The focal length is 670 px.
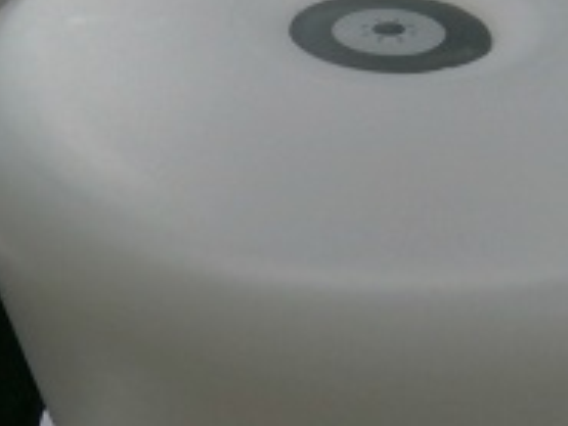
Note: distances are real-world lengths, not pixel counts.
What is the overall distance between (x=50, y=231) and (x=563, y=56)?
0.048 meters

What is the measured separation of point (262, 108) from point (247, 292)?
0.060 ft

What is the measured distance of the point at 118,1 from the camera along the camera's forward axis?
0.233 feet

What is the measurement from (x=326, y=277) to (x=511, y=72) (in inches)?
1.15

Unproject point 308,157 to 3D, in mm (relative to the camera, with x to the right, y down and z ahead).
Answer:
(2, -4, 52)

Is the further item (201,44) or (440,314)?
(201,44)

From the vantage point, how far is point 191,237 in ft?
0.154

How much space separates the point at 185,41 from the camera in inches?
2.56

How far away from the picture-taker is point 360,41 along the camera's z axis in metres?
0.065

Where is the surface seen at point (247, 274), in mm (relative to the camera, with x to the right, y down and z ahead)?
(-2, 4, 45)

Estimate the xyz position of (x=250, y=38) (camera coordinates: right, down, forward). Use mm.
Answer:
(-3, -17, 65)

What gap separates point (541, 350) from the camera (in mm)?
44

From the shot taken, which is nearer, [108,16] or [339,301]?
[339,301]

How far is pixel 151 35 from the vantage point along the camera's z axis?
0.066 meters

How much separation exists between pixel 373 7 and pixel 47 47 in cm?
3.3

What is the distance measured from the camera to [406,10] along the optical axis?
6.9 cm

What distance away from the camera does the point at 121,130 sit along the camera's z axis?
0.180ft

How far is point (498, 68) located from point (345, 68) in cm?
1.4

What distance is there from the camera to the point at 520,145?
0.053 m

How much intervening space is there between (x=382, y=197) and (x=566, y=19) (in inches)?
1.32

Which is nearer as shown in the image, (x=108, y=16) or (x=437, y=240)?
(x=437, y=240)
